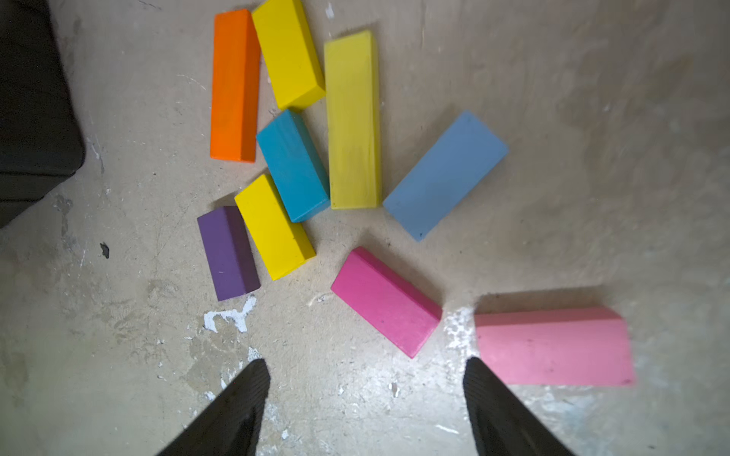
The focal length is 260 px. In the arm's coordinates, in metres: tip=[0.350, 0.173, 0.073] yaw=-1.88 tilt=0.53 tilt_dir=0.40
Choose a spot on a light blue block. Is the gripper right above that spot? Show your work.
Light blue block: pixel (467, 151)
Where the gripper would land: (397, 318)
Gap right in the picture ≈ 0.033 m
Gap up in the picture ≈ 0.083 m
Picture right, in the arm's axes = (cos(yaw), sin(yaw)) = (cos(-1.88), sin(-1.88)) = (-0.304, -0.953)
Picture up, in the arm's axes = (-sin(yaw), cos(yaw)) = (0.953, -0.304)
Move = gap right × picture right + gap up × picture up = 0.033 × (-0.304, -0.953) + 0.083 × (0.953, -0.304) = (0.069, -0.057) m
Target = tip + move = (0.350, 0.173) + (0.069, -0.057) = (0.419, 0.116) m
Distance to move = √(0.069² + (-0.057)²) = 0.089 m
Lined up (within 0.02 m)? 0.089 ≥ 0.02, so no
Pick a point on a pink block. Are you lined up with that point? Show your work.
Pink block: pixel (373, 290)
Where the gripper would land: (397, 318)
Gap right in the picture ≈ -0.014 m
Gap up in the picture ≈ 0.013 m
Picture right, in the arm's axes = (cos(yaw), sin(yaw)) = (cos(-1.88), sin(-1.88)) = (-0.304, -0.953)
Picture up, in the arm's axes = (-sin(yaw), cos(yaw)) = (0.953, -0.304)
Move = gap right × picture right + gap up × picture up = -0.014 × (-0.304, -0.953) + 0.013 × (0.953, -0.304) = (0.017, 0.009) m
Target = tip + move = (0.350, 0.173) + (0.017, 0.009) = (0.367, 0.182) m
Distance to move = √(0.017² + 0.009²) = 0.019 m
Lined up (within 0.02 m)? 0.019 < 0.02, so yes
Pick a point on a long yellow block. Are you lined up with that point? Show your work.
Long yellow block: pixel (285, 247)
Where the gripper would land: (397, 318)
Gap right in the picture ≈ -0.074 m
Gap up in the picture ≈ 0.033 m
Picture right, in the arm's axes = (cos(yaw), sin(yaw)) = (cos(-1.88), sin(-1.88)) = (-0.304, -0.953)
Picture up, in the arm's axes = (-sin(yaw), cos(yaw)) = (0.953, -0.304)
Move = gap right × picture right + gap up × picture up = -0.074 × (-0.304, -0.953) + 0.033 × (0.953, -0.304) = (0.054, 0.060) m
Target = tip + move = (0.350, 0.173) + (0.054, 0.060) = (0.404, 0.233) m
Distance to move = √(0.054² + 0.060²) = 0.081 m
Lined up (within 0.02 m)? 0.081 ≥ 0.02, so no
